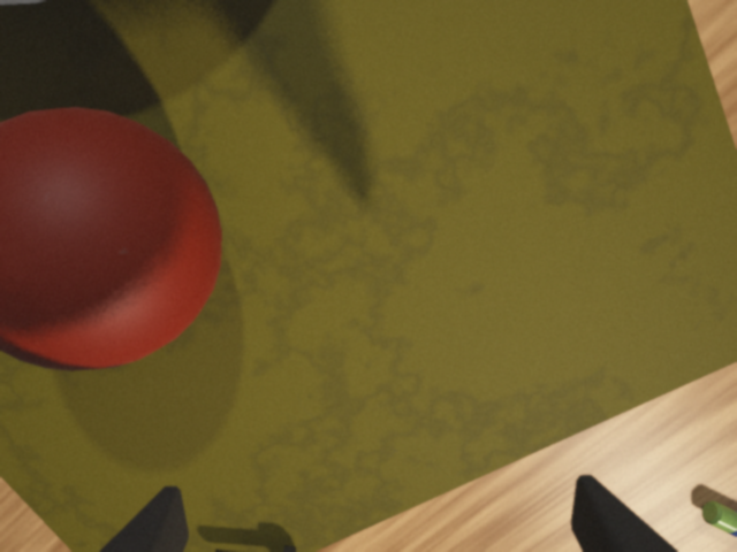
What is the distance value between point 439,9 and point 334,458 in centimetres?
14.0

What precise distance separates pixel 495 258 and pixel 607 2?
0.072 metres

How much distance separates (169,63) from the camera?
141mm

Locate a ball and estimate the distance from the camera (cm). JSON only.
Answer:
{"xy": [99, 239], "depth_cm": 10.0}

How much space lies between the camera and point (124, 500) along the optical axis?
0.613 feet

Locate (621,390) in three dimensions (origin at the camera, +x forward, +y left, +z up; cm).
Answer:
(17.5, -8.2, -3.7)

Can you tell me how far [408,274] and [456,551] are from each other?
10.9 cm

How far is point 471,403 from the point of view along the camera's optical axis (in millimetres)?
176

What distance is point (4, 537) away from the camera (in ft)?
0.633

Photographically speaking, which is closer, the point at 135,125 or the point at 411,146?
the point at 135,125

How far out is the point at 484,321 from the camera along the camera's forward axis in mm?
166

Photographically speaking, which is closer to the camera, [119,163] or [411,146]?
[119,163]

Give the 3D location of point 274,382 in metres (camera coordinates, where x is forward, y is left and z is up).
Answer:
(0.172, 0.030, -0.034)

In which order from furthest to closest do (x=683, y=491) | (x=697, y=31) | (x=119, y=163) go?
(x=683, y=491) → (x=697, y=31) → (x=119, y=163)

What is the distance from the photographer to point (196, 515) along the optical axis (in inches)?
7.45

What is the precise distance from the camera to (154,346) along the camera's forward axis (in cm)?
12.1

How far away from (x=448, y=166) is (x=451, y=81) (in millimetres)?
22

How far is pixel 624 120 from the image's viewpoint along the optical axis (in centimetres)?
14.7
